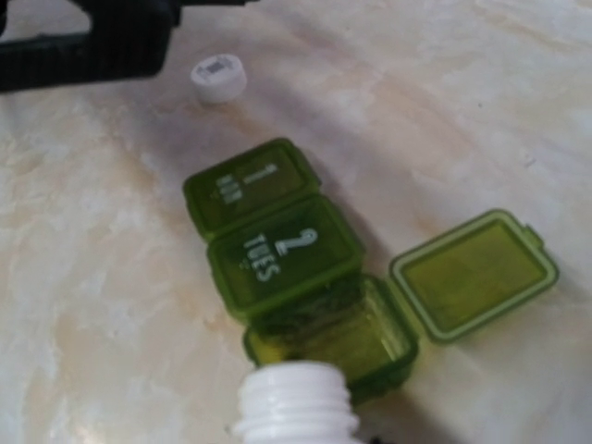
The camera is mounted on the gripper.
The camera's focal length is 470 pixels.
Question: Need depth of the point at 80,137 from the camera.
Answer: It's about 23 cm away.

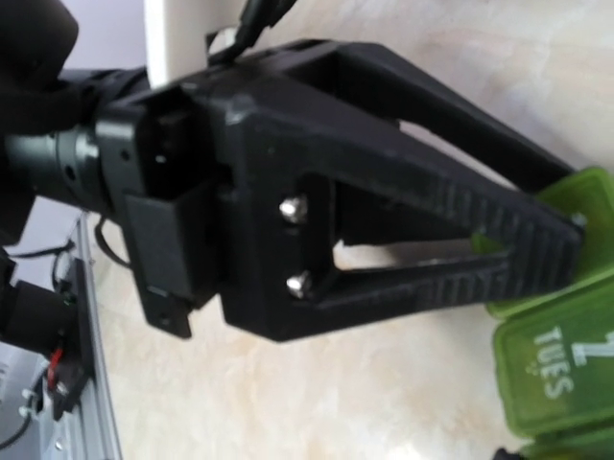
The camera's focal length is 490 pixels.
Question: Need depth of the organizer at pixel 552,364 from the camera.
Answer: It's about 10 cm away.

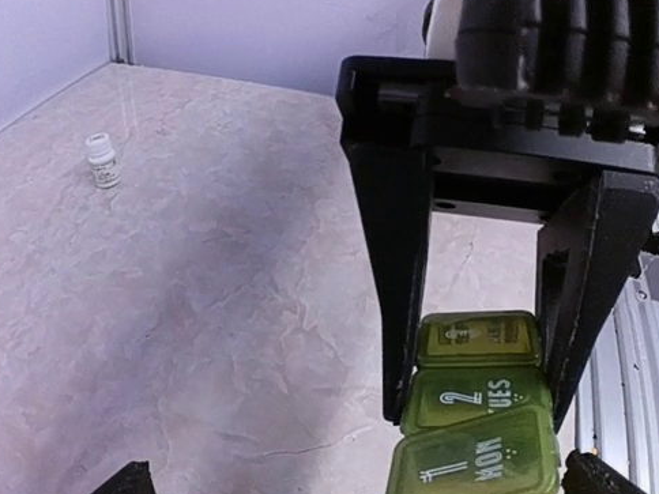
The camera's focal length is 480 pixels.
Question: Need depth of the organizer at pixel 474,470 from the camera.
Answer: It's about 10 cm away.

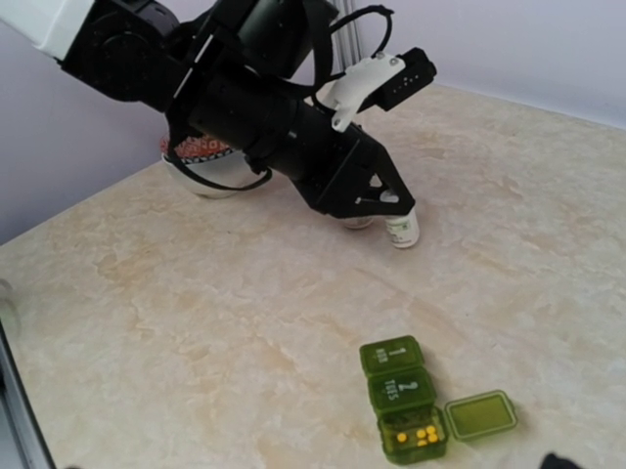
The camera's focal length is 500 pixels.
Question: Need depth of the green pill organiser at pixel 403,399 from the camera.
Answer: It's about 30 cm away.

